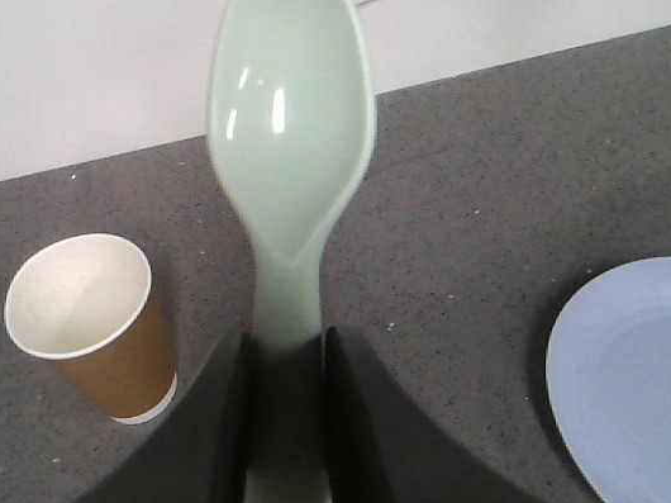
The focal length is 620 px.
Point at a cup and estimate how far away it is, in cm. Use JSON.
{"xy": [80, 311], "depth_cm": 42.0}
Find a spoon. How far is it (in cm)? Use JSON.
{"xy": [291, 99], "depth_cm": 11.7}
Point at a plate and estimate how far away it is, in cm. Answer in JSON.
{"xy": [626, 342], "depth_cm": 44.1}
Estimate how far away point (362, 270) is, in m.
0.52
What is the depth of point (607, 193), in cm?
54.1
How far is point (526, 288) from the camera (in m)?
0.49
